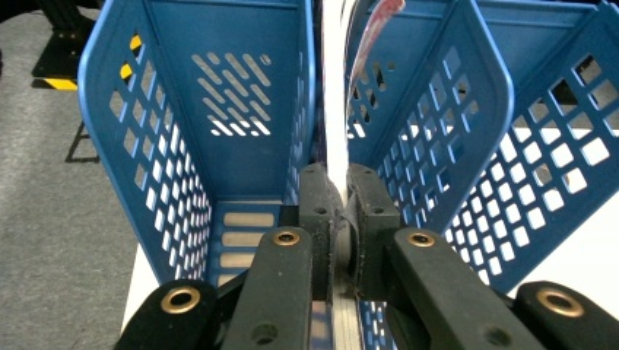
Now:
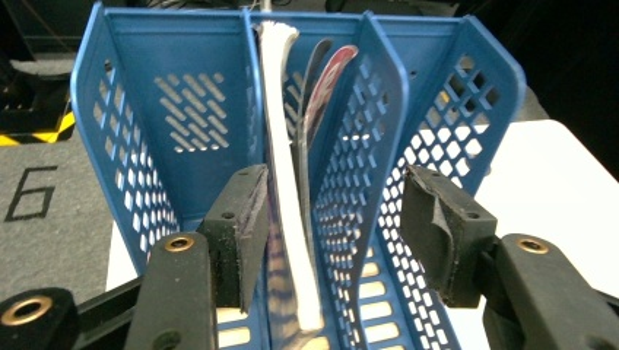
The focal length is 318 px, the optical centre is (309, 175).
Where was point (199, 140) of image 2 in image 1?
[238, 125]
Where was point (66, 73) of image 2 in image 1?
hidden
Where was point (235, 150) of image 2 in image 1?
[277, 139]
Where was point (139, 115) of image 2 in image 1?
[172, 96]
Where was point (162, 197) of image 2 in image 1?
[194, 181]
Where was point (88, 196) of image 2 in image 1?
hidden
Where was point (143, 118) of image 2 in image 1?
[177, 99]
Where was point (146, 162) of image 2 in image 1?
[178, 148]
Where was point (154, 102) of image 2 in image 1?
[190, 82]
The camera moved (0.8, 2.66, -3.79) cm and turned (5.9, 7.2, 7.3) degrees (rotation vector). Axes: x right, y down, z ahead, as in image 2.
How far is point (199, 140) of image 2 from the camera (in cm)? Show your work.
In image 1: (238, 125)
Lens distortion: small
With the camera's turn undone = (238, 125) rotated by (-5.9, -7.2, -7.3) degrees = (192, 169)
Disparity in y = 169 - 140 = 29 px
Pixels from centre = 169 - 175 = -6 px
Depth = (focal length * move down - pixels from centre * move ahead) / disparity = (318 * 2.66 - (-6) * (-3.79)) / 29 = (845.88 - 22.74) / 29 = 823.14 / 29 = 28.4 cm
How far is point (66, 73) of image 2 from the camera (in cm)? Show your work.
In image 1: hidden, so can't triangulate
Depth by eye ≈ 134.9 cm
